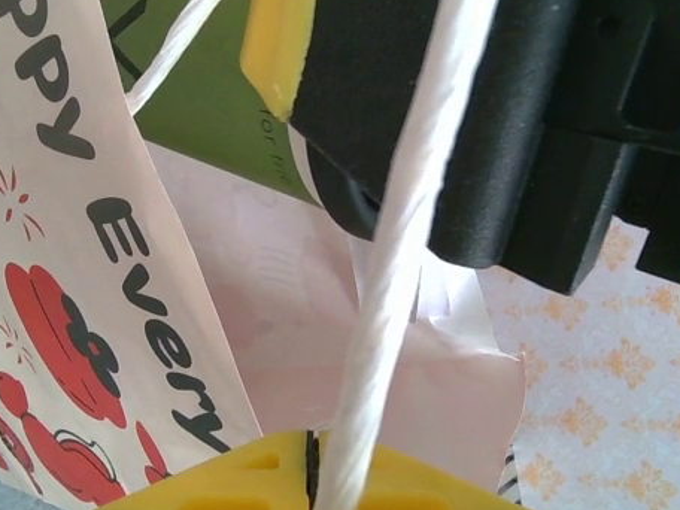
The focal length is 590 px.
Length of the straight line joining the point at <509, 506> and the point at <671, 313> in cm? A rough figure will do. approximately 71 cm
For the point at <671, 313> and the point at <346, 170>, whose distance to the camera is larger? the point at <671, 313>
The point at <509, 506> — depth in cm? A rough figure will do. approximately 7 cm
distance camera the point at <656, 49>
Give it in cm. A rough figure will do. approximately 7 cm
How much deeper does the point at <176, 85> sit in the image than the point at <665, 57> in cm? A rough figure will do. approximately 8 cm
